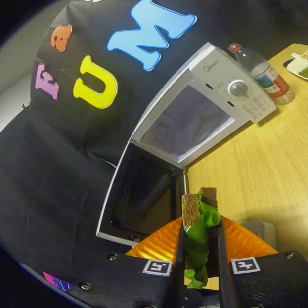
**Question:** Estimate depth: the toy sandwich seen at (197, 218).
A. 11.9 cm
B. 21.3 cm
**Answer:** A

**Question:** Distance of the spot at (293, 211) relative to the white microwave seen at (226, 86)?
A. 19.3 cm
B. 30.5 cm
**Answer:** B

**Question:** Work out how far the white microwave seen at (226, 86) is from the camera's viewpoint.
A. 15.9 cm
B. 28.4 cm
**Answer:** B

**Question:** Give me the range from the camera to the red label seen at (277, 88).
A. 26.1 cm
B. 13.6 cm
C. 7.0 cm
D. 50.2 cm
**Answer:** A

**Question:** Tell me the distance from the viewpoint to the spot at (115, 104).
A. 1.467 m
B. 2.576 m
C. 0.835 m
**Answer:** C

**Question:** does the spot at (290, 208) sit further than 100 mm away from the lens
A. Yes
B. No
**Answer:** A

